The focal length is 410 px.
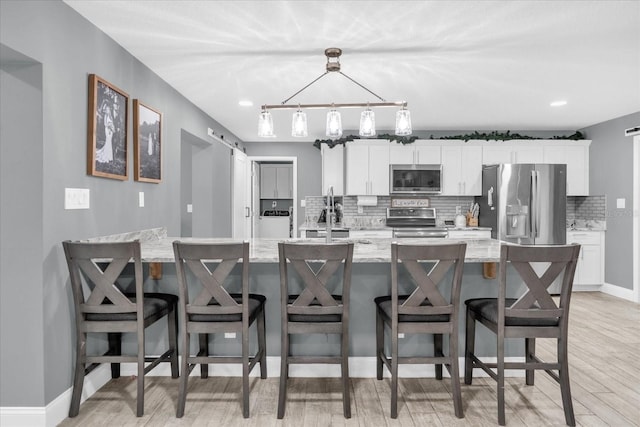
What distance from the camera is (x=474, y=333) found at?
8.70 ft

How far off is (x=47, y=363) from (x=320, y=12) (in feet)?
8.03

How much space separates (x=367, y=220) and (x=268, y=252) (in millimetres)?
3742

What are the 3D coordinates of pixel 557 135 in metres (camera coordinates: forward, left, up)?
(6.15, -3.56, 1.17)

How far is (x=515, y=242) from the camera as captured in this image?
5336 mm

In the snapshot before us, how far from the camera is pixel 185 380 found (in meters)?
2.30

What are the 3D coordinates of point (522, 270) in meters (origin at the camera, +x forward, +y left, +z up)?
(2.20, -1.09, -0.31)

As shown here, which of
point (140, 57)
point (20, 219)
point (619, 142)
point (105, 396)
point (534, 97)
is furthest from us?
point (619, 142)

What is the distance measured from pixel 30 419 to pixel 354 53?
2984 millimetres

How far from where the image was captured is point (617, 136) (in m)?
5.31

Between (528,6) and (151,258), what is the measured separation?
2625 mm

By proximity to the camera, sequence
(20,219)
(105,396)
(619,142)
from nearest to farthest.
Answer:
(20,219) → (105,396) → (619,142)

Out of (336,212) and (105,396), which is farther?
(336,212)

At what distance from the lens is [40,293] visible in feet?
6.99

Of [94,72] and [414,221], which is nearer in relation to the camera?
[94,72]

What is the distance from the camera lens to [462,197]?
6.16 metres

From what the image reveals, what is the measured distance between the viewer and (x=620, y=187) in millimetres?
5309

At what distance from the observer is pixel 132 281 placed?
2.79 meters

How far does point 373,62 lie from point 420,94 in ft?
3.59

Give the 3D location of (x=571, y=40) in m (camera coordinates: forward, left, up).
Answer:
(2.81, -1.72, 1.19)

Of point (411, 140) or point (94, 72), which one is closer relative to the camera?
point (94, 72)

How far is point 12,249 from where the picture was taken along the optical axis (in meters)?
2.13

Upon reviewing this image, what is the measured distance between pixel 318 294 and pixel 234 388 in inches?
38.8
